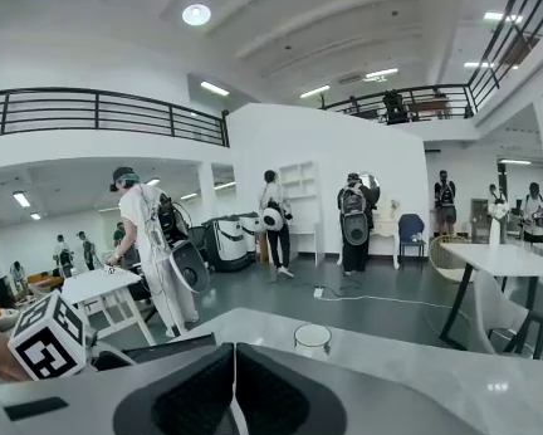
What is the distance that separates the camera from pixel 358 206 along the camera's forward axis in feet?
8.85

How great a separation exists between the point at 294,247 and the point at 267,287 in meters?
1.61

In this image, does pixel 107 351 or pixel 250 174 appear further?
pixel 250 174

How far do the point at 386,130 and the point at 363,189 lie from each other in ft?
4.18

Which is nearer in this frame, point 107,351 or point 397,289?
point 107,351

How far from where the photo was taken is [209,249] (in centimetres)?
353.4

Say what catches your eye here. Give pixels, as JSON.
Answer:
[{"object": "bench", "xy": [483, 412]}]

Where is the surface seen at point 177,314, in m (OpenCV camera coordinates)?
(-0.870, 0.911, 1.492)

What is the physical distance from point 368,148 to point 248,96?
4578mm

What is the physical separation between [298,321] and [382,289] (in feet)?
7.29

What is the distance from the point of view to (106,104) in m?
2.40

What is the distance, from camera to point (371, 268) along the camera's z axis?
3.00 m

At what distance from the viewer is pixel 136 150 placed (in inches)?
108.37

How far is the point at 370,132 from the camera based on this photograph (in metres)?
3.25

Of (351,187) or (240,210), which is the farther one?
(240,210)

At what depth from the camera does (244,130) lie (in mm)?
4419

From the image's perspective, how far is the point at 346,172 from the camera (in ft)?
11.48

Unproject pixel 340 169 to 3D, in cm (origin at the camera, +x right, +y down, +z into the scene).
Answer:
(126.9, -90.4, 354.4)
